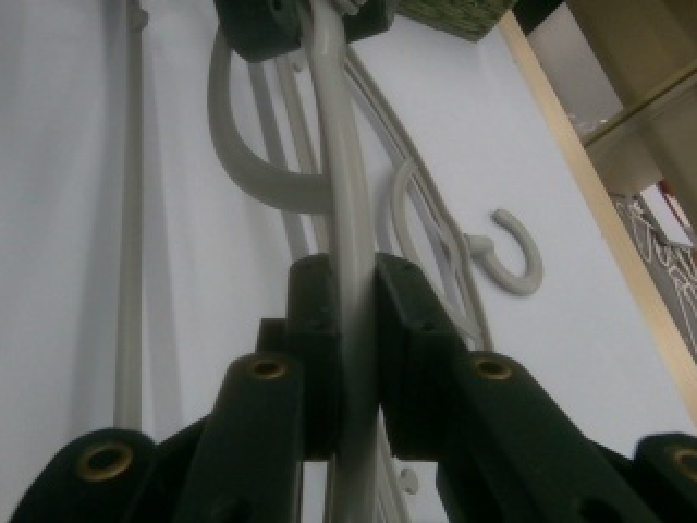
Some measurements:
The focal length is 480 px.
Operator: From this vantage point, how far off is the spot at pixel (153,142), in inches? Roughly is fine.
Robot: 9 inches.
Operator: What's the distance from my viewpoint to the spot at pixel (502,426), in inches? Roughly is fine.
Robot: 2 inches.
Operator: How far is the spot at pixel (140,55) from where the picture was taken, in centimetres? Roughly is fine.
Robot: 24 centimetres.
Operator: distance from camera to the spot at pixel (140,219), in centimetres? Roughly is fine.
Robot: 20 centimetres.
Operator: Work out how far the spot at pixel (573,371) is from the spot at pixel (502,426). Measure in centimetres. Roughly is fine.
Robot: 29 centimetres.
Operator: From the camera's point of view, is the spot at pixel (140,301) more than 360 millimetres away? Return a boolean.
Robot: False
